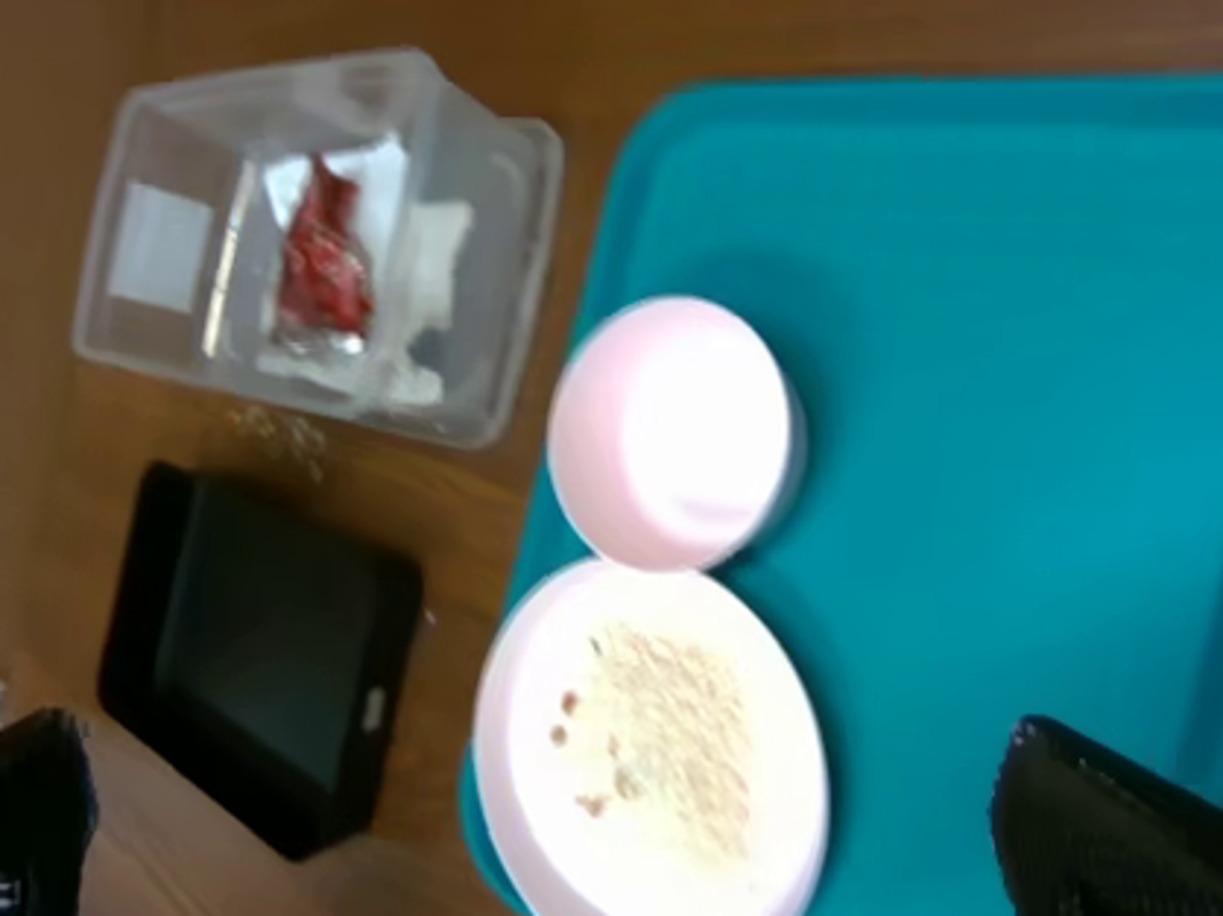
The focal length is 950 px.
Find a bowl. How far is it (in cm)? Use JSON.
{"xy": [674, 419], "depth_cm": 44.2}
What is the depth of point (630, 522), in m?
0.435
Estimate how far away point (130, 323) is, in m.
0.690
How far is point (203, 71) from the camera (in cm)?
80.6
